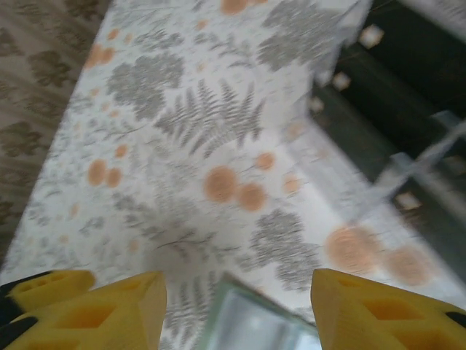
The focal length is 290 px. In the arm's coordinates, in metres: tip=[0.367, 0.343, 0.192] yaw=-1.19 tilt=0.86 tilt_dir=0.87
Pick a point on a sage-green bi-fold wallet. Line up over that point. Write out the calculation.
Sage-green bi-fold wallet: at (245, 321)
Spot straight below the gripper: (336, 267)
Offset right in the picture ≈ -0.083 m
Offset up in the picture ≈ -0.045 m
Picture right, in the arm's axes = (cos(yaw), sin(yaw)) = (cos(-1.19), sin(-1.19)) = (0.372, -0.928)
Picture up, in the arm's axes = (-sin(yaw), cos(yaw)) = (0.928, 0.372)
Move = offset right × picture right + offset up × picture up = -0.083 × (0.372, -0.928) + (-0.045) × (0.928, 0.372) = (-0.073, 0.060) m
Target = tip + move = (0.367, 0.343) + (-0.073, 0.060) = (0.294, 0.403) m
Distance to move = √((-0.073)² + 0.060²) = 0.094 m
Lined up to begin with (within 0.02 m)? 0.094 ≥ 0.02, so no
